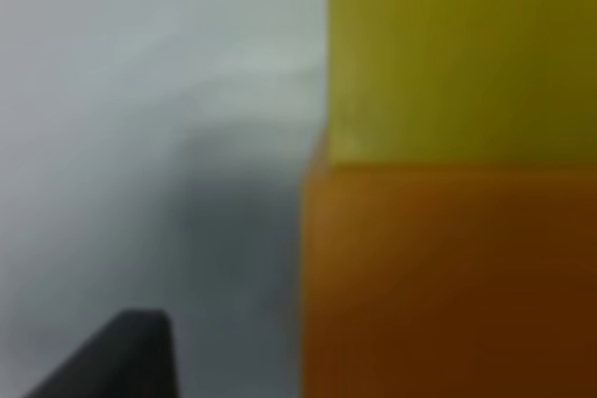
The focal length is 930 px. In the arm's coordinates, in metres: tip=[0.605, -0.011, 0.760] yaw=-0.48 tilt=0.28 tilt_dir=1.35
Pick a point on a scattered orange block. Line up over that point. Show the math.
Scattered orange block: at (506, 319)
Going straight down, the gripper lands at: (418, 355)
Gap right in the picture: about 0.010 m
Gap up in the picture: about 0.010 m
Picture right, in the arm's axes = (cos(yaw), sin(yaw)) = (cos(-0.48), sin(-0.48)) = (0.887, -0.462)
Picture up, in the arm's axes = (-sin(yaw), cos(yaw)) = (0.462, 0.887)
Move = gap right * picture right + gap up * picture up = 0.010 * (0.887, -0.462) + 0.010 * (0.462, 0.887) = (0.013, 0.004) m
New position = tip + move = (0.605, -0.011) + (0.013, 0.004) = (0.618, -0.007) m
Distance to move = sqrt(0.013^2 + 0.004^2) = 0.014 m
Already lined up (within 0.02 m)? 0.014 < 0.02, so yes
